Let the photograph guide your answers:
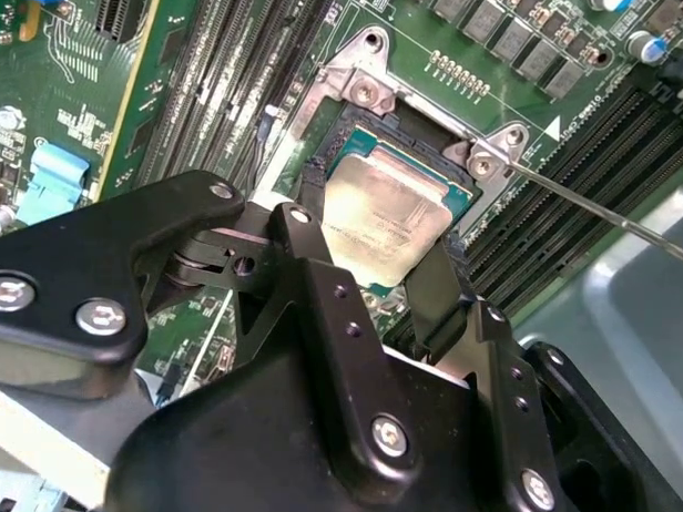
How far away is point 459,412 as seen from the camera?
0.09m

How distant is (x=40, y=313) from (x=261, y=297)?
0.06m

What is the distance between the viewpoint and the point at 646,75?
130 millimetres

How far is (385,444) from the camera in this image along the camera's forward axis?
0.06m

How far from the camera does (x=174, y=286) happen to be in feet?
0.32

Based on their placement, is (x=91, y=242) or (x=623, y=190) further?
(x=623, y=190)

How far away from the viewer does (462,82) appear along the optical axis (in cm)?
13.6

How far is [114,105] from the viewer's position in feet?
0.47

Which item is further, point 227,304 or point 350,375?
point 227,304

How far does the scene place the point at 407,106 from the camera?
0.14 m

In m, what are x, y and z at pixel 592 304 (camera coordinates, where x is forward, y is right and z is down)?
(0.170, 0.097, 0.019)

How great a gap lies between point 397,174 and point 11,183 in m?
0.14

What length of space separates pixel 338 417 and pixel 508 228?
123 mm

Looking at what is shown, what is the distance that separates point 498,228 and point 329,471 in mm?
127

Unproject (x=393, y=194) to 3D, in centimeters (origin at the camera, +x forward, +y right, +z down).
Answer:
(14.0, 1.6, -1.9)

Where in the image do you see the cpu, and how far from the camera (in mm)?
[387,211], 143 mm

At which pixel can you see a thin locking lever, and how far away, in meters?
[610, 217], 0.105 meters

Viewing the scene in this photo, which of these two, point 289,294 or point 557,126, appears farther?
point 557,126

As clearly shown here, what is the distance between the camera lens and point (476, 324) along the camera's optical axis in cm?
11.5
